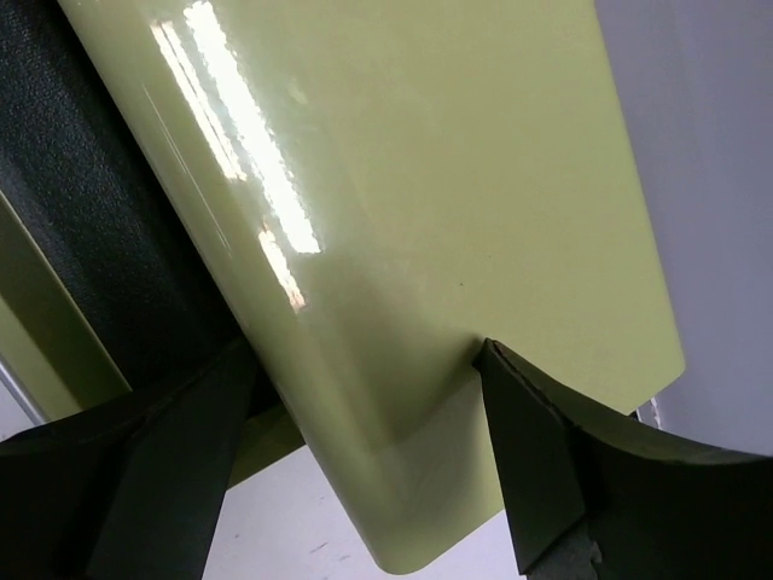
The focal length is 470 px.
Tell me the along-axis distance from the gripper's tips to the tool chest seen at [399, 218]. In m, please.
0.021 meters or so.
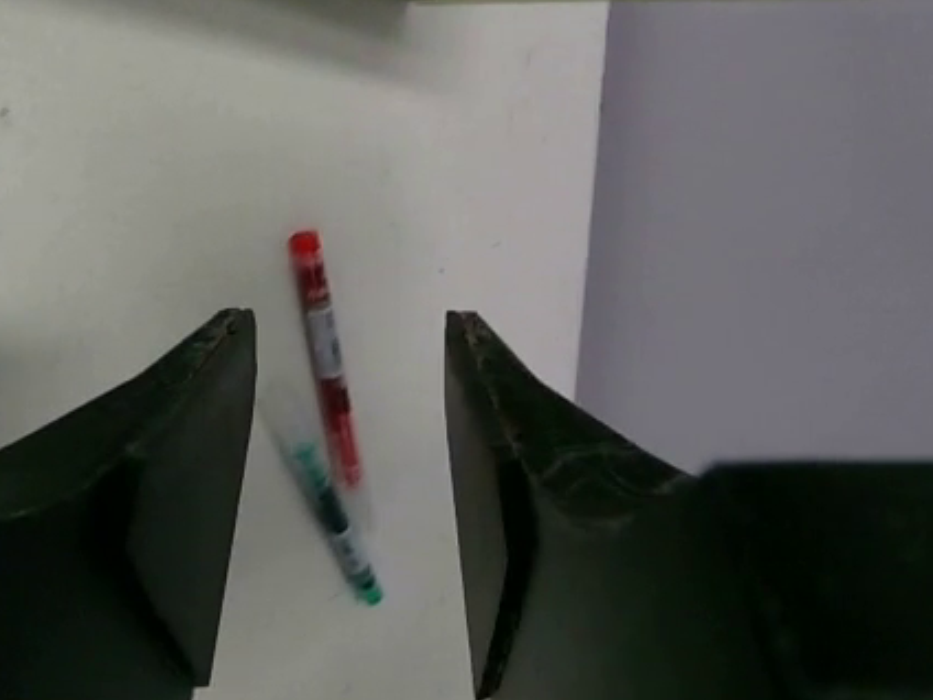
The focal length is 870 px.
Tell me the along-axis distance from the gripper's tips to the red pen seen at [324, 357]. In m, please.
0.085 meters or so.
